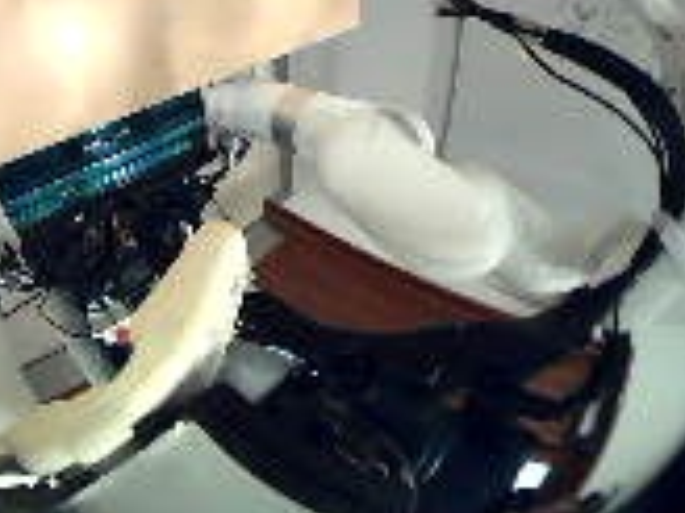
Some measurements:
measured depth of pixel [298, 31] (centimeters) ... 45
lens-to-pixel [286, 31] distance (centimeters) ... 42
pixel [114, 27]-pixel [277, 39] closer to camera ... pixel [114, 27]
distance camera to pixel [77, 185] (centimeters) ... 33
depth of pixel [52, 168] (centimeters) ... 29
estimated depth of pixel [135, 160] (centimeters) ... 38
